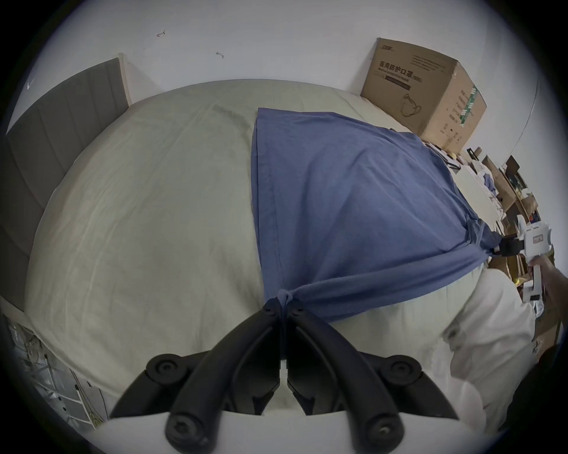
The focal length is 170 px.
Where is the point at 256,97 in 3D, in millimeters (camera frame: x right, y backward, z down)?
(-94, -452, -442)

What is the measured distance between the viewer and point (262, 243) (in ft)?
0.581

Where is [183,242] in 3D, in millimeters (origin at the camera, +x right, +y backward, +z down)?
(-112, -165, 16)

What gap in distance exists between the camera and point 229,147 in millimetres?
263

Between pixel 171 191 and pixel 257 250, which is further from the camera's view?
pixel 171 191

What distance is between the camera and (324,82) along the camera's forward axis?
79.7 cm

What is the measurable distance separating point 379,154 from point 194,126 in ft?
1.373

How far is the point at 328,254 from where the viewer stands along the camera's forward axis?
0.178 metres

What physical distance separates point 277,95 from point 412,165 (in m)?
0.508

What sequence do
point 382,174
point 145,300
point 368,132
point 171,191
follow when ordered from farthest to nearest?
1. point 368,132
2. point 382,174
3. point 171,191
4. point 145,300

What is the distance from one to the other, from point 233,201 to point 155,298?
145mm

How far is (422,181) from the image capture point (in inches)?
11.42

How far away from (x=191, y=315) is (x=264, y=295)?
0.244ft

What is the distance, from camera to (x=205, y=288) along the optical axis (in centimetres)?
14.4

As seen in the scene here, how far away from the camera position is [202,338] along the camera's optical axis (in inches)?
4.70

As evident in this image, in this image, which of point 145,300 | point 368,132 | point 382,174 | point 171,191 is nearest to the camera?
point 145,300

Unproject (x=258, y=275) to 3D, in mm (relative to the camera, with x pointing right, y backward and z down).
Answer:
(-26, -160, 47)

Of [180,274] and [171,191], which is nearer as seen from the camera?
[180,274]

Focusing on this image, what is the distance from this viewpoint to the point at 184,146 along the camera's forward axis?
10.16 inches

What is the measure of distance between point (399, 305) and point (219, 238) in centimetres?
22.6

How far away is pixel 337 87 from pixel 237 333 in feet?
4.280

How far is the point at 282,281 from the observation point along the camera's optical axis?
0.516 ft
